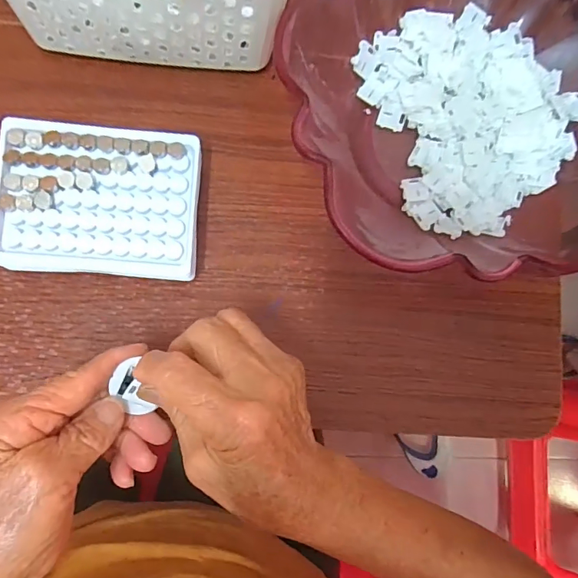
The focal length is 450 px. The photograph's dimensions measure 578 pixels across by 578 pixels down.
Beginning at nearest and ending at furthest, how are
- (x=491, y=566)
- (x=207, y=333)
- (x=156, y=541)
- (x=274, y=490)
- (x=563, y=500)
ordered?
1. (x=274, y=490)
2. (x=207, y=333)
3. (x=491, y=566)
4. (x=156, y=541)
5. (x=563, y=500)

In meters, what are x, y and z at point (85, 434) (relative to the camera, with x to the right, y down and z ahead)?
(-0.102, 0.073, 0.208)

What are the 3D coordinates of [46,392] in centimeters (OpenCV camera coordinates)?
(-11.8, 5.1, 20.3)

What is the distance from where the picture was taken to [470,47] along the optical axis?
1.253ft

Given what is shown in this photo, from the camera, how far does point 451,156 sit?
36.2 centimetres

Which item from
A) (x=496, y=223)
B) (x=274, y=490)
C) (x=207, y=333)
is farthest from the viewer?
(x=496, y=223)

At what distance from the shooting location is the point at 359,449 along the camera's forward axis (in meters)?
0.79

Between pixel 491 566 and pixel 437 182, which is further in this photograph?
pixel 437 182

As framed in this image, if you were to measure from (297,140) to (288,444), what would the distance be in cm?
19.1

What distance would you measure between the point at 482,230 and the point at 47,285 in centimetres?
31.5

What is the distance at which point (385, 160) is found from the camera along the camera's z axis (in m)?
0.36

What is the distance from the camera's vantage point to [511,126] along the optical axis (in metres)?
0.37

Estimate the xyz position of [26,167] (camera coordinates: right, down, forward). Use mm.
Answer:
(-174, -78, 295)

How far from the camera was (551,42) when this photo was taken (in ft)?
1.23

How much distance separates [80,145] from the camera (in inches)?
12.00

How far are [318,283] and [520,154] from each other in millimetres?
177

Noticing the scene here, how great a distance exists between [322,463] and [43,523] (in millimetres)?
134

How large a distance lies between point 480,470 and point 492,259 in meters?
0.70

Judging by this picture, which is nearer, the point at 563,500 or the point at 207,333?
the point at 207,333

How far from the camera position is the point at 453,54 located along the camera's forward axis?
38.1 centimetres

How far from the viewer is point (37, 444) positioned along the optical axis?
0.19 meters

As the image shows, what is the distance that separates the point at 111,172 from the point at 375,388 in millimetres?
239

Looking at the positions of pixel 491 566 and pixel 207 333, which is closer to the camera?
pixel 207 333
